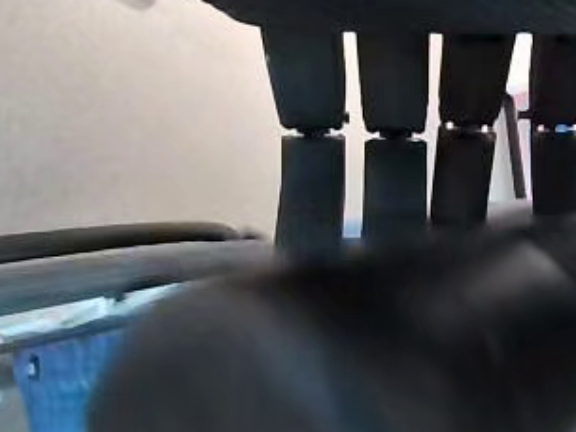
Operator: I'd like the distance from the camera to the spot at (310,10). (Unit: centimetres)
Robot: Looks like 7.7 centimetres.
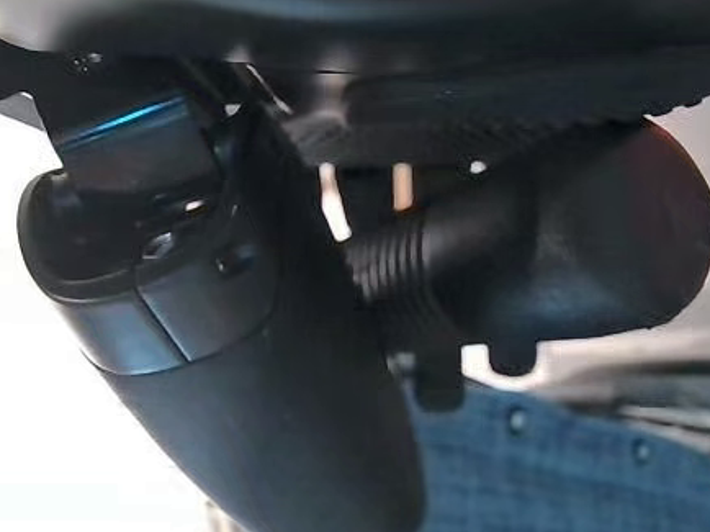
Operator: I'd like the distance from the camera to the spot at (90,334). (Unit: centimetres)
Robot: Looks like 6.1 centimetres.
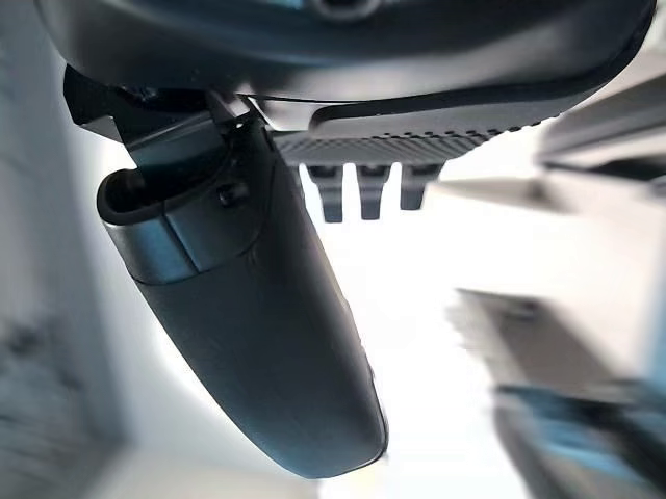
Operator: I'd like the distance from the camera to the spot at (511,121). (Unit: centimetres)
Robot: Looks like 6.5 centimetres.
